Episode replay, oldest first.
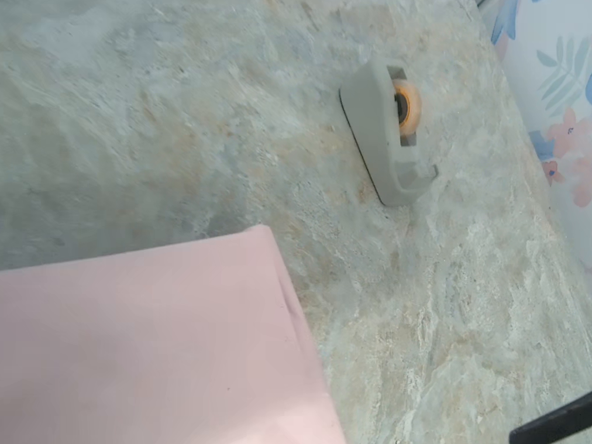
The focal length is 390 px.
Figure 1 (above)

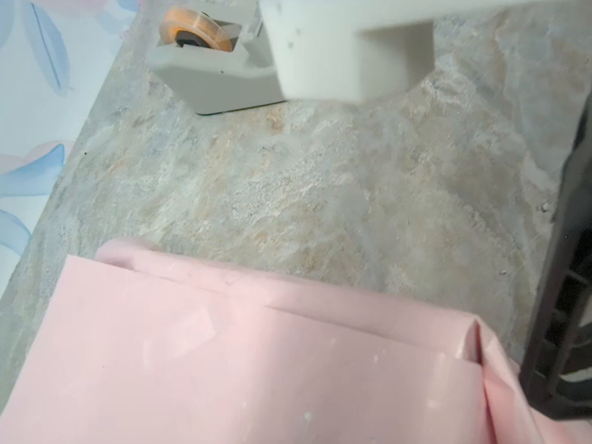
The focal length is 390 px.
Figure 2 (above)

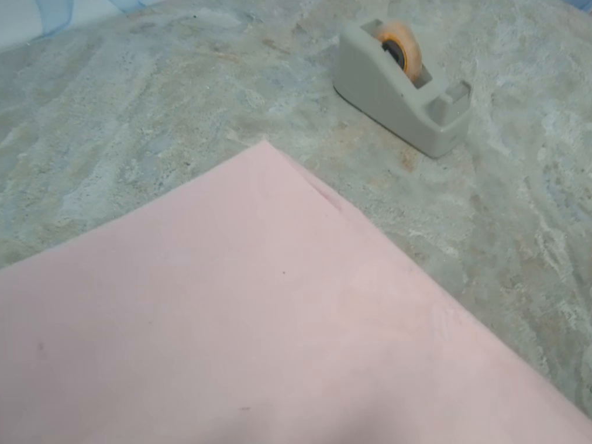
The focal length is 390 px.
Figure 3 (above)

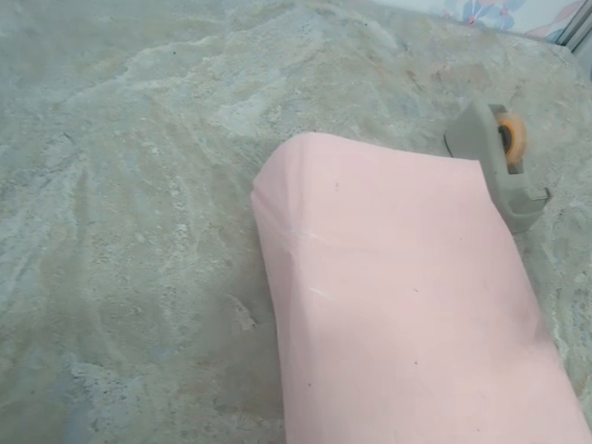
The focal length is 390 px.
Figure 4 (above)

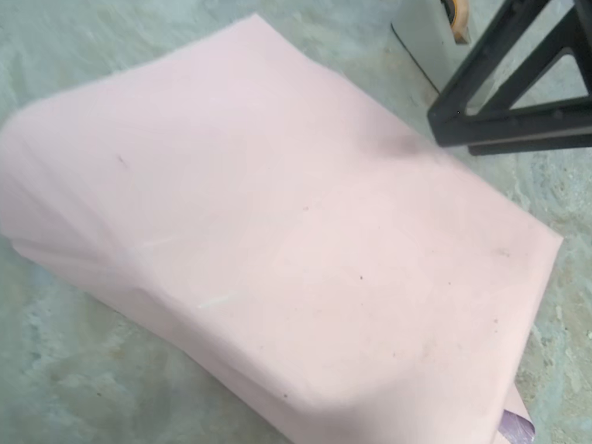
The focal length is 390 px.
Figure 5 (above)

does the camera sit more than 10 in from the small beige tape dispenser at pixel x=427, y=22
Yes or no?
Yes

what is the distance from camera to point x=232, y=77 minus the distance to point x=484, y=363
Seen from the camera, point x=232, y=77 lies further off than point x=484, y=363 by about 2.5 in.

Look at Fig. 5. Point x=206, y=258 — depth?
From where the picture was taken, point x=206, y=258 is about 6.1 in away.

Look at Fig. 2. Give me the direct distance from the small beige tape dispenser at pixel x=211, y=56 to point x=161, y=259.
The straight-line distance between the small beige tape dispenser at pixel x=211, y=56 and point x=161, y=259 is 7.0 in.

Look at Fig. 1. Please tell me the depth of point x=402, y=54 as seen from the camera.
Along the camera's viewing axis, point x=402, y=54 is 18.1 in out.

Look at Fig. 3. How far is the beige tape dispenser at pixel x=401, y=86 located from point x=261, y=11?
The 3D distance between the beige tape dispenser at pixel x=401, y=86 and point x=261, y=11 comes to 7.9 in.

